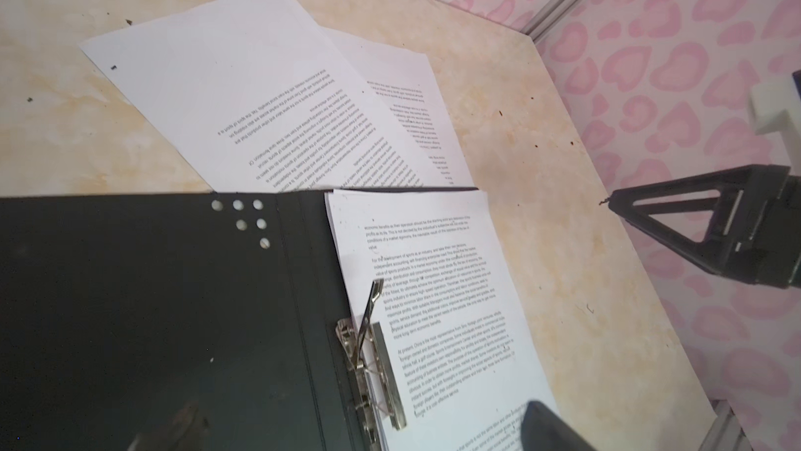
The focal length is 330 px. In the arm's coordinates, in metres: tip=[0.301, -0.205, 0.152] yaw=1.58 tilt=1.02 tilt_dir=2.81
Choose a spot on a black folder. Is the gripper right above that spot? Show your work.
Black folder: pixel (88, 311)
Where the gripper would land: (244, 416)
Gap right in the picture ≈ -0.093 m
Gap up in the picture ≈ 0.050 m
Picture right, in the arm's axes = (cos(yaw), sin(yaw)) = (cos(1.58), sin(1.58)) = (-0.009, 1.000)
Picture up, in the arm's axes = (-sin(yaw), cos(yaw)) = (-1.000, -0.009)
Move = gap right * picture right + gap up * picture up = -0.093 * (-0.009, 1.000) + 0.050 * (-1.000, -0.009) = (-0.049, -0.093) m
Goal = tip + move = (0.301, -0.205) + (-0.049, -0.093) = (0.252, -0.298) m
Distance to move = sqrt((-0.049)^2 + (-0.093)^2) = 0.105 m
Lined up (within 0.02 m)? 0.105 >= 0.02, so no
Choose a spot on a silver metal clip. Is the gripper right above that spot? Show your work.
Silver metal clip: pixel (351, 338)
Where the gripper would land: (244, 416)
Gap right in the picture ≈ 0.068 m
Gap up in the picture ≈ 0.047 m
Picture right, in the arm's axes = (cos(yaw), sin(yaw)) = (cos(1.58), sin(1.58)) = (-0.009, 1.000)
Picture up, in the arm's axes = (-sin(yaw), cos(yaw)) = (-1.000, -0.009)
Move = gap right * picture right + gap up * picture up = 0.068 * (-0.009, 1.000) + 0.047 * (-1.000, -0.009) = (-0.048, 0.068) m
Goal = tip + move = (0.301, -0.205) + (-0.048, 0.068) = (0.253, -0.137) m
Distance to move = sqrt((-0.048)^2 + 0.068^2) = 0.083 m
Lined up (within 0.02 m)? 0.083 >= 0.02, so no
